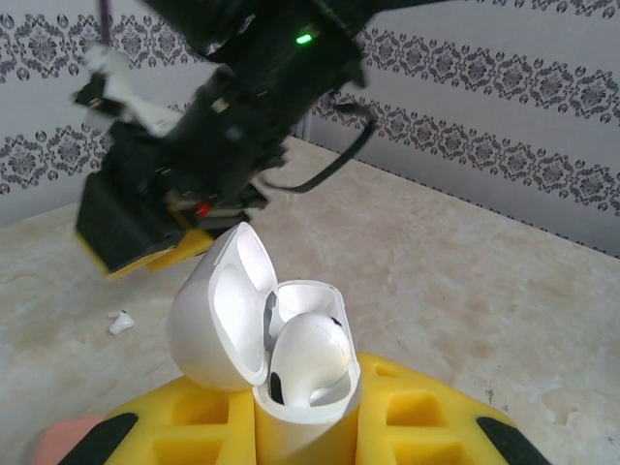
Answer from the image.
### I need to know if the surface at [127, 357] is closer than 20 cm to the camera.
A. Yes
B. No
B

### Does the camera see the surface at [413, 379] at a greater distance than the surface at [395, 51]?
A. No
B. Yes
A

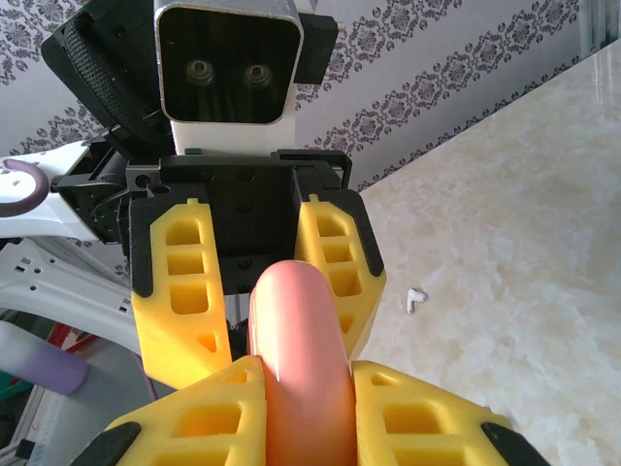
### I need to know if the surface at [11, 164] is closer than 16 cm to the camera.
A. No
B. Yes
A

### Does the camera see the surface at [18, 376] at a greater distance than the surface at [326, 390]?
A. Yes
B. No
A

